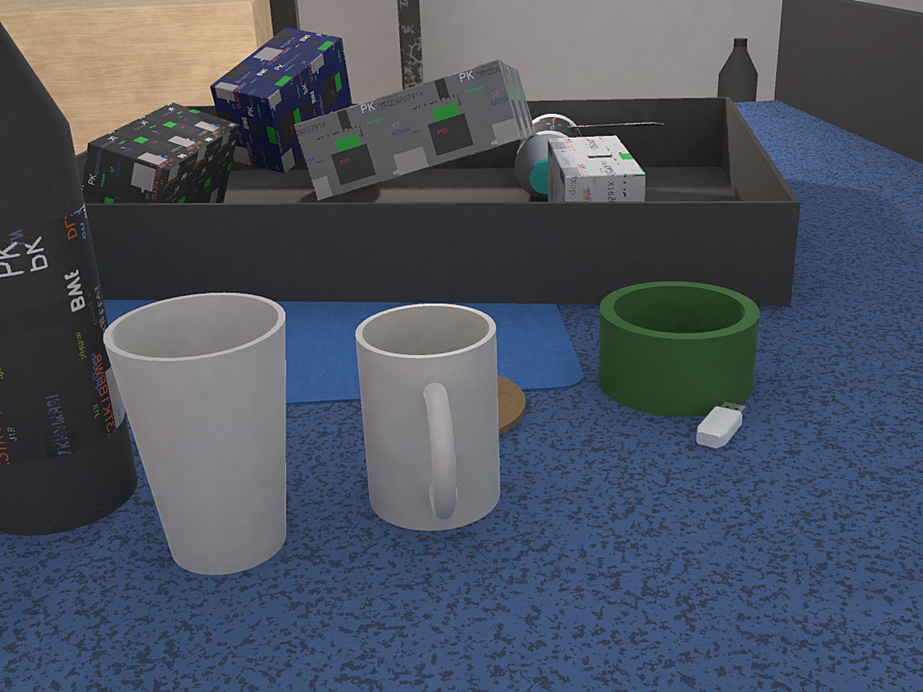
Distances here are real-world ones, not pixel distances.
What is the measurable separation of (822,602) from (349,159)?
0.492 meters

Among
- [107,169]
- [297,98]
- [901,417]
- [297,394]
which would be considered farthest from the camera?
[297,98]

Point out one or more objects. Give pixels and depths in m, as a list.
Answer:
- USB stick (720,425): 0.542 m

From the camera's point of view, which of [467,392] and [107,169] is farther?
[107,169]

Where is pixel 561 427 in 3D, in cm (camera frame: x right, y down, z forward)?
(5.6, 4.6, 56.7)

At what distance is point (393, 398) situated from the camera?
0.454 meters

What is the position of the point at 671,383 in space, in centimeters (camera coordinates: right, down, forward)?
(11.8, 2.1, 56.6)

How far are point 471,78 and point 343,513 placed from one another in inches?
15.08

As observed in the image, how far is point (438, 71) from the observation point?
356.0 centimetres

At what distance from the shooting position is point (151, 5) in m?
1.923

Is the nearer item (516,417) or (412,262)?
(516,417)

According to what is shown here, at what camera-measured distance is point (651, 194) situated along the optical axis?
3.221ft

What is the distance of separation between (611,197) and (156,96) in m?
1.446

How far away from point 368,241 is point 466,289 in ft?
0.259

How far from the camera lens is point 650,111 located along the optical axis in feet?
3.472

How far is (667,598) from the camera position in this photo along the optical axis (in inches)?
16.76

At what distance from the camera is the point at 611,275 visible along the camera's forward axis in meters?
0.721

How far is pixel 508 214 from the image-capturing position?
712 mm
